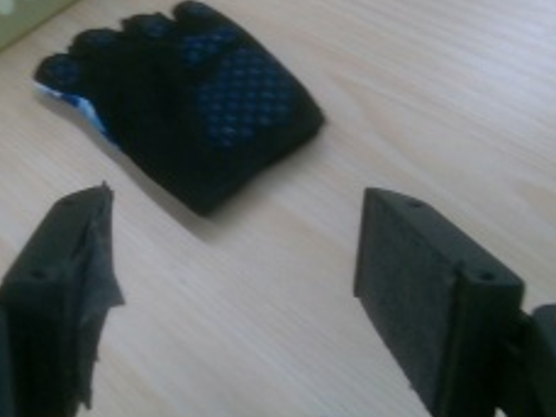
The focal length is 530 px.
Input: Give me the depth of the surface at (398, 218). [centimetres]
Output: ~9.2 cm.
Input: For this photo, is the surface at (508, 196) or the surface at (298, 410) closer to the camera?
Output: The surface at (298, 410).
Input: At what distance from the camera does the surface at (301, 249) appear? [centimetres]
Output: ~19.7 cm.
